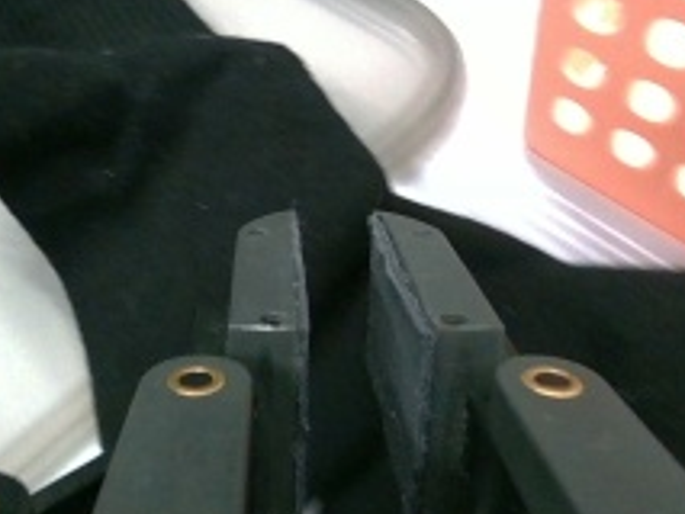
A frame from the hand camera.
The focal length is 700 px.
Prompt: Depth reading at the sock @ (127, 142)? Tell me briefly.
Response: 7.0 in, roughly.

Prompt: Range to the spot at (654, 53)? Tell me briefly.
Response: It's about 5.2 in away.

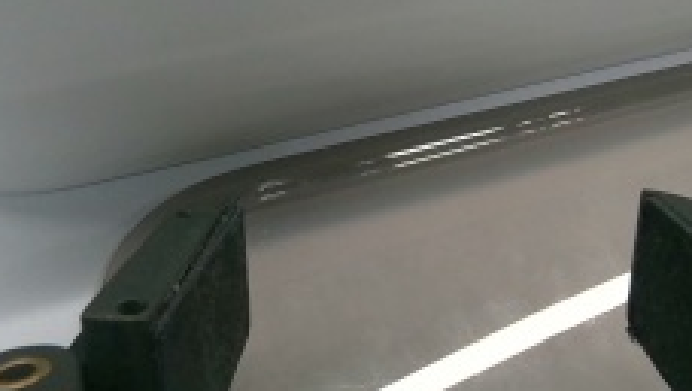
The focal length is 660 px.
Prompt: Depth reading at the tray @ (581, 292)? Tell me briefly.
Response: 5.5 in, roughly.

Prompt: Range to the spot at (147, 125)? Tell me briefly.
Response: It's about 5.2 in away.

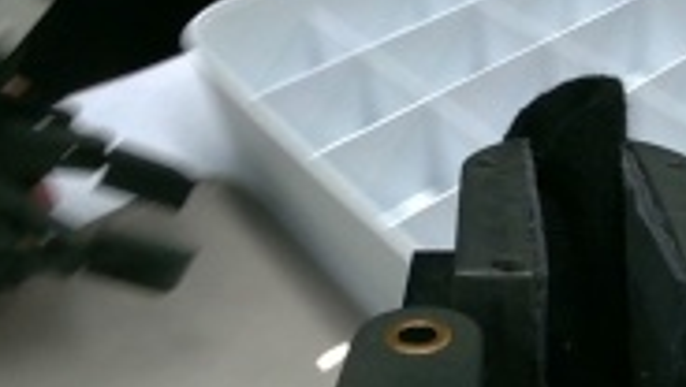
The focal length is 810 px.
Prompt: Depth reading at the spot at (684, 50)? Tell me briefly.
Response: 16.9 in, roughly.

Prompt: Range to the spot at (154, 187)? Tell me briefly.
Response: It's about 16.2 in away.

